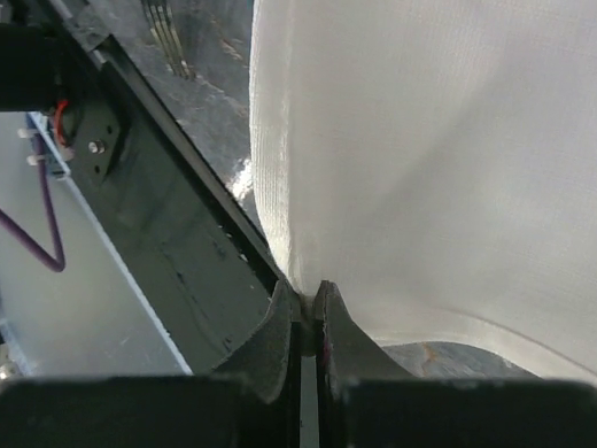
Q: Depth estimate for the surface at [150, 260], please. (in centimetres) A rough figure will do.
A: Looks like 34 cm.
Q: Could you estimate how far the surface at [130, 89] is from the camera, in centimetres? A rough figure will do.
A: Roughly 32 cm.
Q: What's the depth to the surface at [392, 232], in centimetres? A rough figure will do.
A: 20 cm or so.
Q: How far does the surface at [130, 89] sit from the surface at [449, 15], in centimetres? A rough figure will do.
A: It's about 23 cm.
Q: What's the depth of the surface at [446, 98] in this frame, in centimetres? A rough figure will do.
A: Looks like 17 cm.
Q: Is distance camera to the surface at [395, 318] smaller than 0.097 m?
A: No
